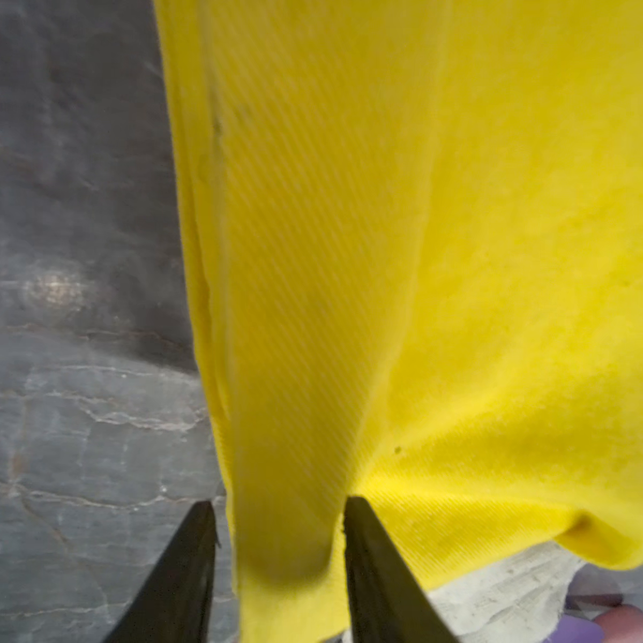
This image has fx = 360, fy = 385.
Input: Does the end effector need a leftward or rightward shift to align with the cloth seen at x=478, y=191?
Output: right
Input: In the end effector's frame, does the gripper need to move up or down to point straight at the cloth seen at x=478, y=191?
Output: up
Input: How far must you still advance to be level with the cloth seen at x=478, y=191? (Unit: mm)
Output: approx. 31 millimetres
